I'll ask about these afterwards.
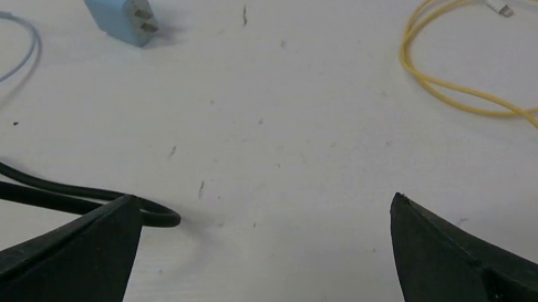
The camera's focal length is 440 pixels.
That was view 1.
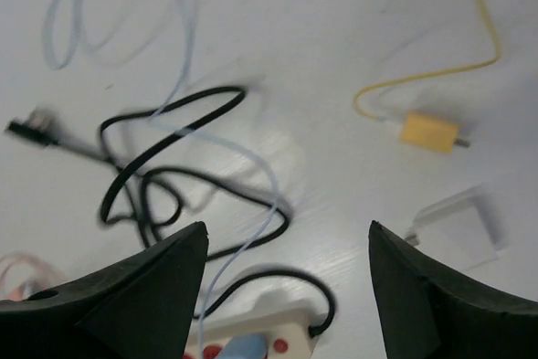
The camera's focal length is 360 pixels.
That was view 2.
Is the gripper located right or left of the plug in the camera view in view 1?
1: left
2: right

2: right

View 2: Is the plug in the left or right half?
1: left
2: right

2: right

